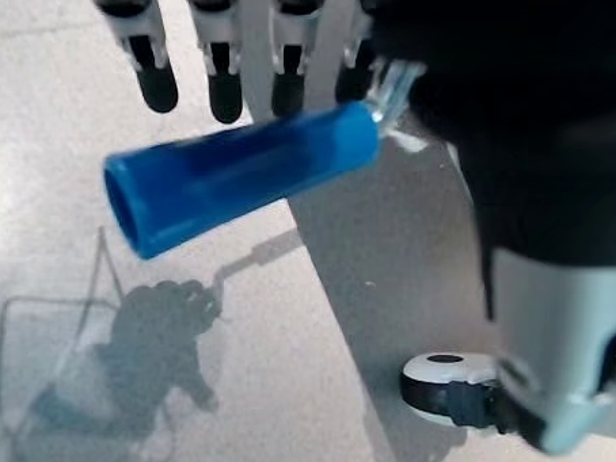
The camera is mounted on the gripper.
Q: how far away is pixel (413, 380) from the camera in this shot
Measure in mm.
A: That's 508 millimeters.
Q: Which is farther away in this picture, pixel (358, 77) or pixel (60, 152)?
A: Pixel (60, 152) is the more distant one.
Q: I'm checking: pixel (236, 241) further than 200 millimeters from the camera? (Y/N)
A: Y
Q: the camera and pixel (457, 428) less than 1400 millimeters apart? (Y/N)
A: Y
